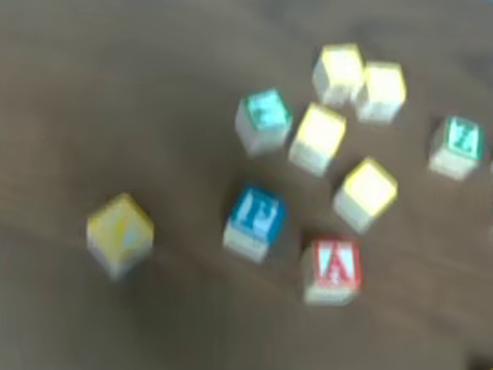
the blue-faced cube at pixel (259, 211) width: 33mm.
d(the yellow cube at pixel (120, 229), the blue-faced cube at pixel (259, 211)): 88mm.
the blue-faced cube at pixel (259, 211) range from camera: 385mm.
